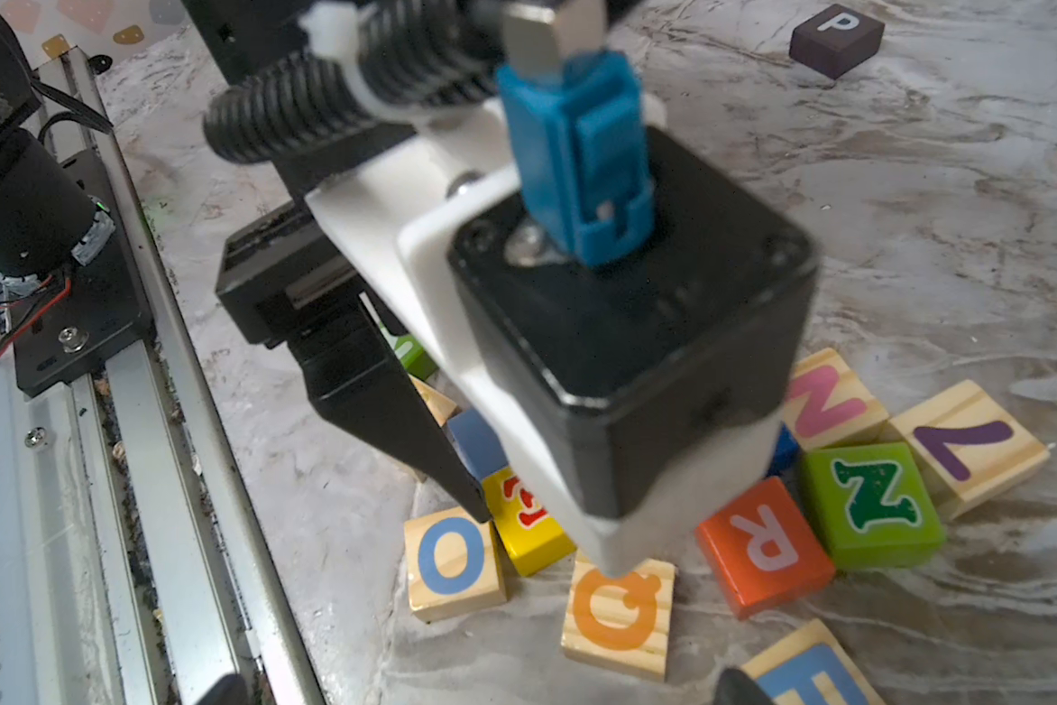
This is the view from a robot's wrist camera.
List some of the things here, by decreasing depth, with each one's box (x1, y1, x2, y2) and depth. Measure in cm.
wooden letter block: [788, 5, 884, 79]; 29.6 cm
wooden letter block: [405, 508, 507, 622]; 19.8 cm
wooden letter block: [886, 380, 1049, 520]; 18.1 cm
blue block: [497, 51, 654, 266]; 5.4 cm

